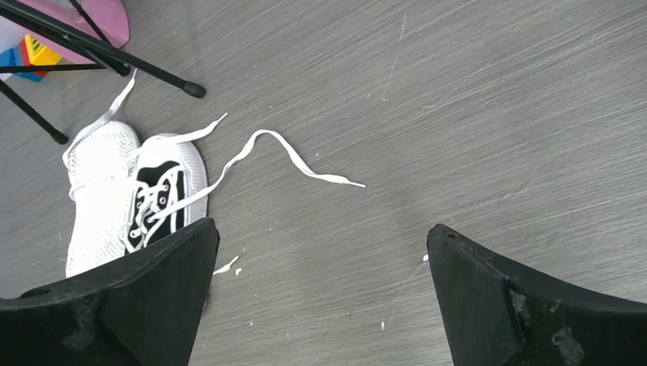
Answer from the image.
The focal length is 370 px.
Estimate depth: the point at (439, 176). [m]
0.354 meters
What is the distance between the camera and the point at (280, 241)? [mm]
421 millimeters
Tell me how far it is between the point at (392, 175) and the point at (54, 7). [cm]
52.2 centimeters
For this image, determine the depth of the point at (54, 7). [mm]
509 millimeters
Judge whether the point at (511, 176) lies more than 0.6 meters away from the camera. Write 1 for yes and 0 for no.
0
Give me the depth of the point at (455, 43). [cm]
36.3 centimeters
